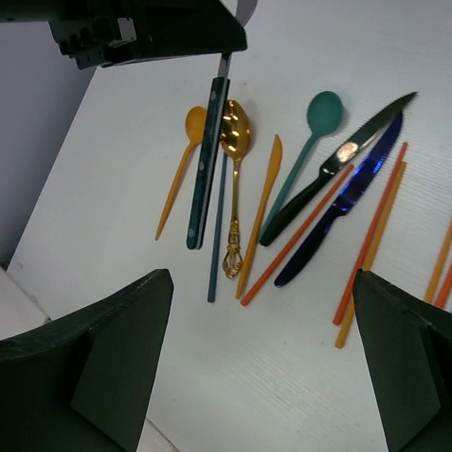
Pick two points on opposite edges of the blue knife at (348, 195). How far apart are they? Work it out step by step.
True span: about 19.9 cm
Opposite edges: (283, 285), (402, 123)
Span in the image = sqrt((402 - 283)^2 + (285 - 123)^2) = 201 px
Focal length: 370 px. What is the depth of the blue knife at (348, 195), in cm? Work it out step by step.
Depth = focal length * true span / span in the image = 370 * 19.9 / 201 = 36.6 cm
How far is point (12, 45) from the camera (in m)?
0.523
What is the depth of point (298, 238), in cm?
39.3
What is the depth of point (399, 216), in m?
0.351
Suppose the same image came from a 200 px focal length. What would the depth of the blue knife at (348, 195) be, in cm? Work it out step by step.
Depth = focal length * true span / span in the image = 200 * 19.9 / 201 = 19.8 cm
